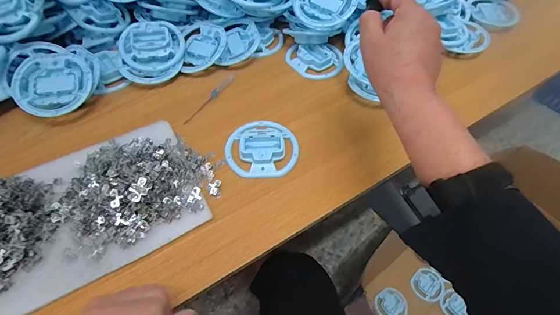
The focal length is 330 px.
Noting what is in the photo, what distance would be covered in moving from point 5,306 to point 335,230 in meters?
0.993

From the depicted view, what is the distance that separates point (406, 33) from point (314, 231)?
3.112ft

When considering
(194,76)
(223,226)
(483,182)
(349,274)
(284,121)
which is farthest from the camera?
(349,274)

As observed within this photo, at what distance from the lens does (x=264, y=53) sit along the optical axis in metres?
0.604

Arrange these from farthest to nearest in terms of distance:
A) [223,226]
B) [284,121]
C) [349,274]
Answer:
[349,274], [284,121], [223,226]

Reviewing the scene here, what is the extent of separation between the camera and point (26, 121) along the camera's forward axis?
49.4cm

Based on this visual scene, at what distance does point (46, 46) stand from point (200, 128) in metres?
0.297

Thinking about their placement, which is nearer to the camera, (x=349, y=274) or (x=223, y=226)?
(x=223, y=226)

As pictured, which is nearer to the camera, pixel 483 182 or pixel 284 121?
pixel 483 182

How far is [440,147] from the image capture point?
0.270 meters

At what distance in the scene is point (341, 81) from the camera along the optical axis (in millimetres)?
555

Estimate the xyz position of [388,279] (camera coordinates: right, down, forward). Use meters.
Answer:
(0.370, 0.416, 1.107)

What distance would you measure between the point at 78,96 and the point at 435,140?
491 millimetres

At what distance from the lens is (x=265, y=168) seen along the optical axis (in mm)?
446

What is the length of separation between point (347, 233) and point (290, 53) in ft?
2.610

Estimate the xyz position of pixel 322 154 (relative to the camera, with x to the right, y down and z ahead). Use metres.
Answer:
(0.062, -0.005, 0.473)

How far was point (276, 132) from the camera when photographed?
476 mm

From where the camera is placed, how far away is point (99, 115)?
0.520 metres

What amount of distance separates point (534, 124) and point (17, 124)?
2.022 metres

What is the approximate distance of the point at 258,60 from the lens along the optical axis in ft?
1.949

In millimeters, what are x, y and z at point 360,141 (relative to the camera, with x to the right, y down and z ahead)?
(121, -24, 490)

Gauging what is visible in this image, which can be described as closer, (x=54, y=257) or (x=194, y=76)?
(x=54, y=257)

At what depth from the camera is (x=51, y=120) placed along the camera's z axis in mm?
494
